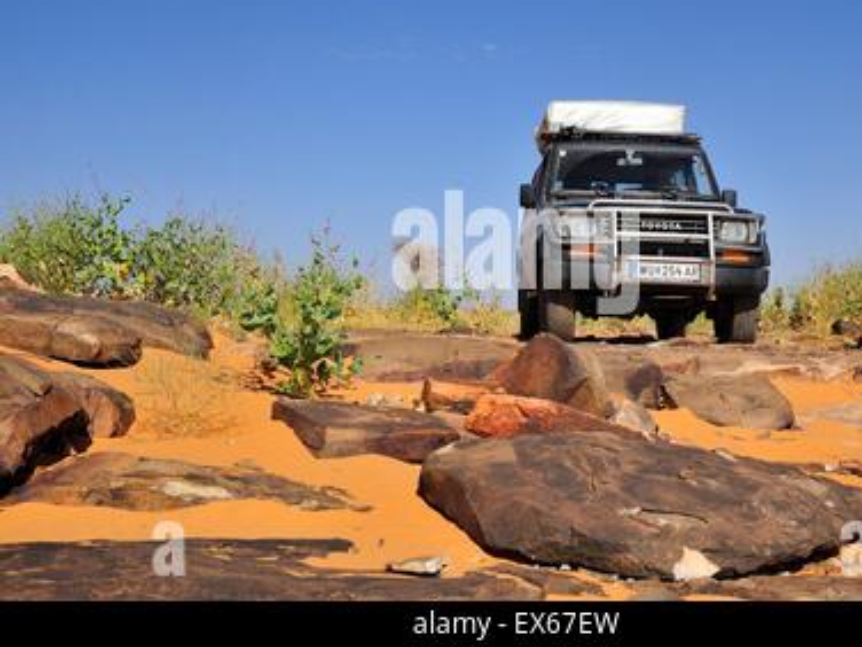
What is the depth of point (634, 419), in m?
6.77
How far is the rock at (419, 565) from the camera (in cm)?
391.0
